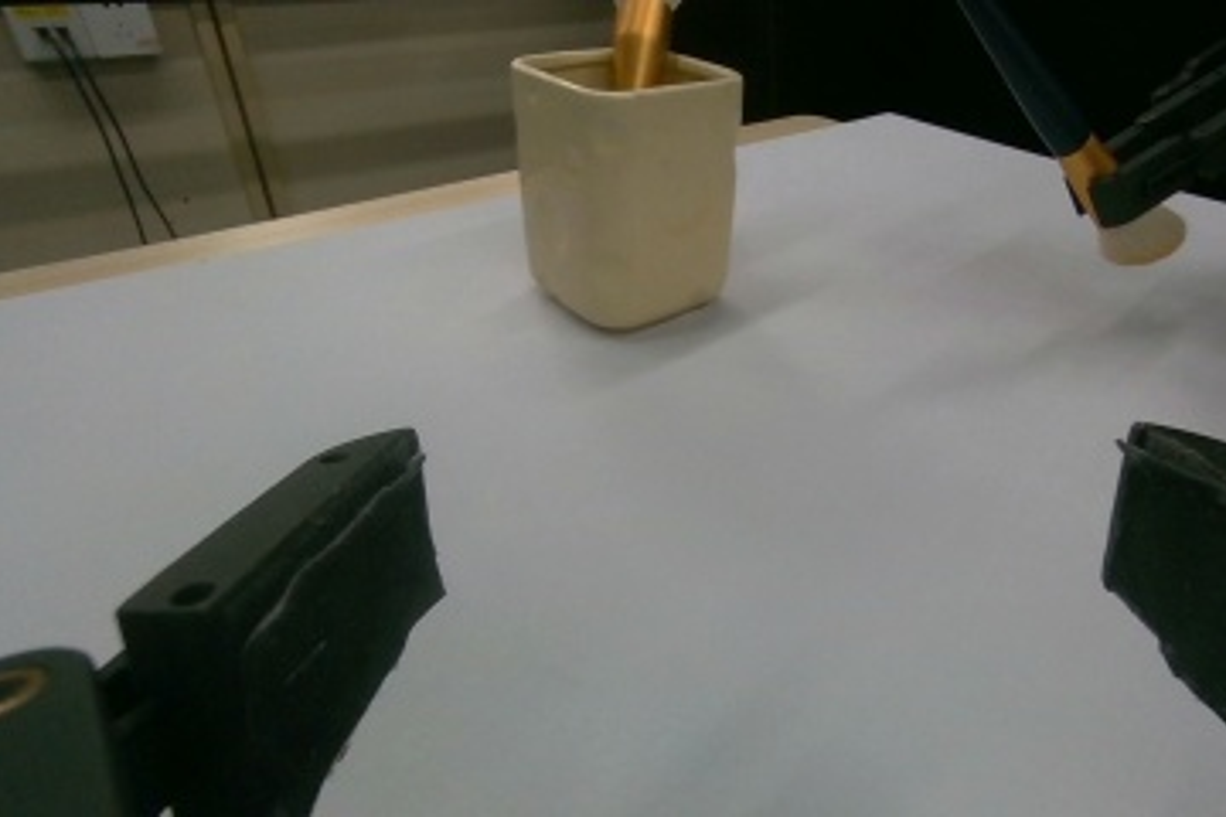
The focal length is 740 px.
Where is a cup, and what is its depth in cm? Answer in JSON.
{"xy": [631, 182], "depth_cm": 30.0}
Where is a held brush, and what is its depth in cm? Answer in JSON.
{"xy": [1064, 117], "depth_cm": 30.2}
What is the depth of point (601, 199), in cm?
30.3
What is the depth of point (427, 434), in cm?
28.1
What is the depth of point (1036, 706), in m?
0.197
